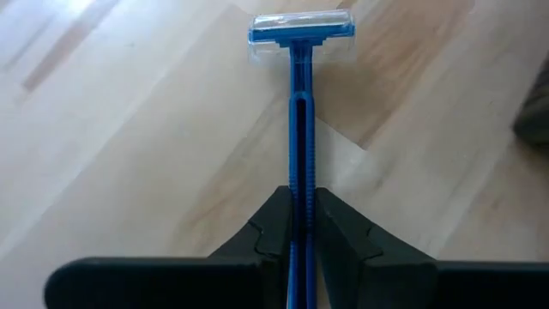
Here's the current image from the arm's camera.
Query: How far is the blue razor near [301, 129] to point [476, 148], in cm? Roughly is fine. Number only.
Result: 7
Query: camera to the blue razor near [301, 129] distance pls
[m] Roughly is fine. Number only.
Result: 0.10
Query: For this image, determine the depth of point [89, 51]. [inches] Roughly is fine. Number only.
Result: 5
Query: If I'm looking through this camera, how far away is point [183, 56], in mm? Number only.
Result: 120
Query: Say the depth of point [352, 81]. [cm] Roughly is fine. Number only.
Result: 11
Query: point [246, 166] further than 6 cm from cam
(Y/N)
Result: Y.
